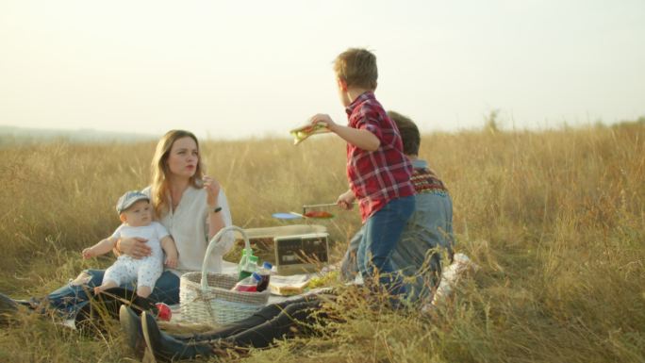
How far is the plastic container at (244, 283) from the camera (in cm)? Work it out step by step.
Endpoints: (231, 288), (258, 288)
True size ~ 14.5 cm
Size in the image = 258 - 231 = 27 px
Focal length ~ 670 px
Distance = focal length * true size / size in the image = 670 * 14.5 / 27 = 359.8 cm
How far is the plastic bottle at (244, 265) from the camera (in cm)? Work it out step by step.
Endpoints: (249, 248), (240, 280)
True size ~ 19.4 cm
Size in the image = sqrt((249 - 240)**2 + (280 - 248)**2) = 33 px
Distance = focal length * true size / size in the image = 670 * 19.4 / 33 = 393.9 cm
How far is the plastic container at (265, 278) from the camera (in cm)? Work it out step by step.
Endpoints: (267, 261), (261, 291)
True size ~ 17.5 cm
Size in the image = sqrt((267 - 261)**2 + (291 - 261)**2) = 31 px
Distance = focal length * true size / size in the image = 670 * 17.5 / 31 = 378.2 cm
